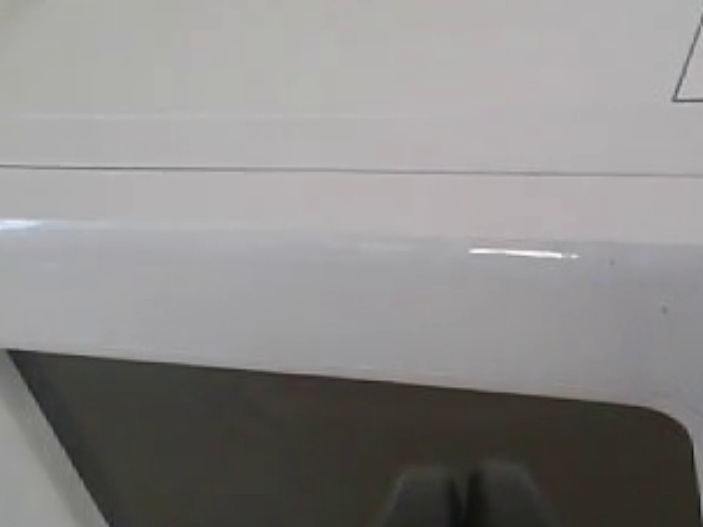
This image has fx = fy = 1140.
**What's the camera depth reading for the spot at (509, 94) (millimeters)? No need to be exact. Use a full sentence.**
The distance from the camera to the spot at (509, 94) is 317 millimeters.

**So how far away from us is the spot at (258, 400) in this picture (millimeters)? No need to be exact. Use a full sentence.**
From the viewpoint of this photo, the spot at (258, 400) is 358 millimeters away.

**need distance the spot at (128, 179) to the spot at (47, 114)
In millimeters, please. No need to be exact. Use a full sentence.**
In the real scene, the spot at (128, 179) and the spot at (47, 114) are separated by 66 millimeters, point to point.

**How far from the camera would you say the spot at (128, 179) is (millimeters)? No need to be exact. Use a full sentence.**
Relative to the camera, the spot at (128, 179) sits at a depth of 335 millimeters.

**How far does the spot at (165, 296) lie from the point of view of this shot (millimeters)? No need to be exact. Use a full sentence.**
Measured from the camera, the spot at (165, 296) is 322 millimeters away.

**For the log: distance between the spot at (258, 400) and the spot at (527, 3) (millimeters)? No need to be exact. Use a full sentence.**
Measured point to point, the spot at (258, 400) and the spot at (527, 3) are 152 millimeters apart.

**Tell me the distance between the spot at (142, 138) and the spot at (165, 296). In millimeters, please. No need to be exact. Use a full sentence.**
In the real scene, the spot at (142, 138) and the spot at (165, 296) are separated by 59 millimeters, point to point.

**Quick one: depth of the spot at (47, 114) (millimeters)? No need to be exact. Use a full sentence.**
Along the camera's viewing axis, the spot at (47, 114) is 385 millimeters out.

